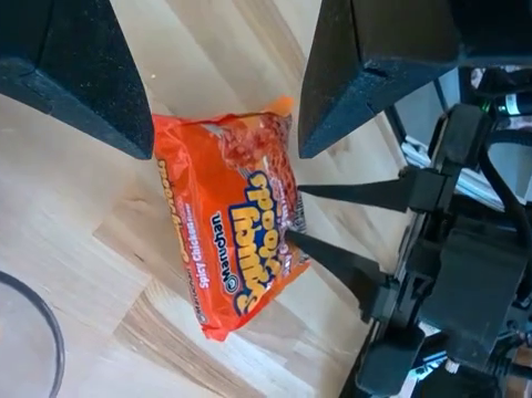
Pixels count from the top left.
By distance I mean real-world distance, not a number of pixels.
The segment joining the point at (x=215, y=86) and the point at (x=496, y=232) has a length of 19 cm.
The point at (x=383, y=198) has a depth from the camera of 23 cm.
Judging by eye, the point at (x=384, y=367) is 23 cm from the camera.
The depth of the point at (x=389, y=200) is 23 cm.
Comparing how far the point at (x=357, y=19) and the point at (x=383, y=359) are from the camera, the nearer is the point at (x=357, y=19).
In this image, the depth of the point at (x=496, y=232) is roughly 19 cm.
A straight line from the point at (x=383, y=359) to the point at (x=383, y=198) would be 10 cm long.
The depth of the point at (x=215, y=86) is 24 cm.
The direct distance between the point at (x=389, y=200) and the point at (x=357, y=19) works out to 18 cm.
